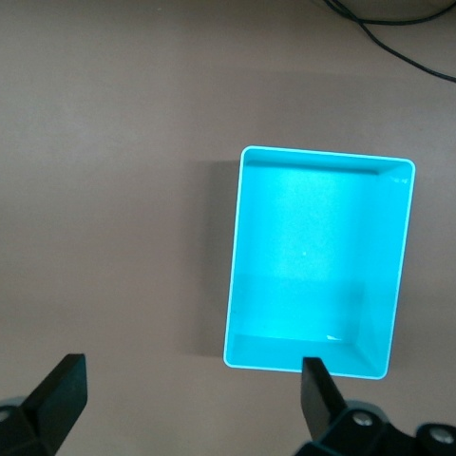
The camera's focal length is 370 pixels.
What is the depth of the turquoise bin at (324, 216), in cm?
57.0
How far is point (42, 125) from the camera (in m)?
0.611
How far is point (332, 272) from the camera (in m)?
0.624
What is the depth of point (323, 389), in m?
0.120
